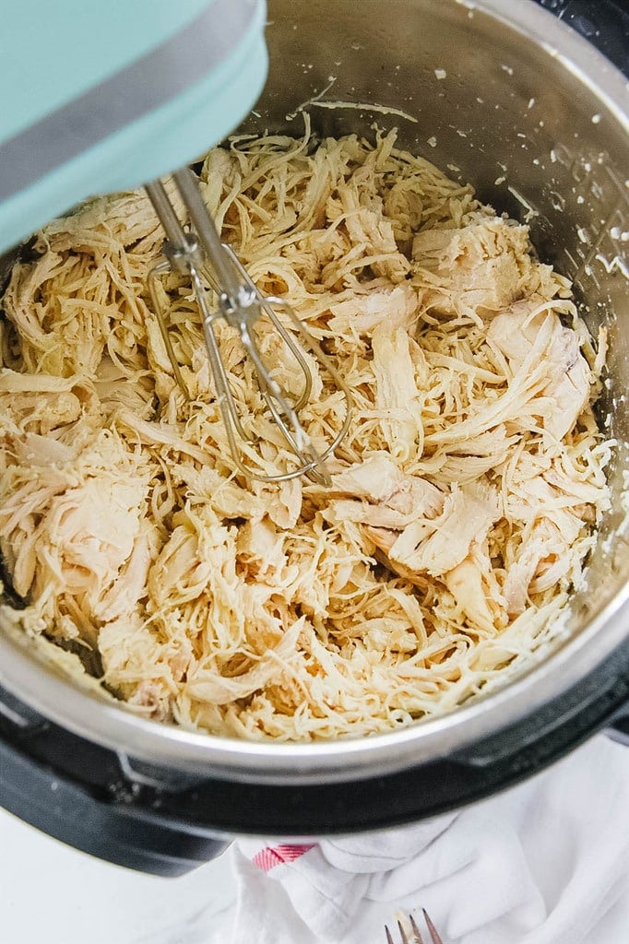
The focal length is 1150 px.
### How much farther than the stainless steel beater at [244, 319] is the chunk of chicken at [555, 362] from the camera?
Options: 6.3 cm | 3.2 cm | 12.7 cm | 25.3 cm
6.3 cm

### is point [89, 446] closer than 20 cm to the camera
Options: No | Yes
No

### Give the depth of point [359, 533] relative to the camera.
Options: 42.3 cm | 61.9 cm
42.3 cm

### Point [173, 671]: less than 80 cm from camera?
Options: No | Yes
Yes

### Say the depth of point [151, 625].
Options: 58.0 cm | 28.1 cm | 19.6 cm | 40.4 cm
40.4 cm

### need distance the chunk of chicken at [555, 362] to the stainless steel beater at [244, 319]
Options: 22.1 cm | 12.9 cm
12.9 cm

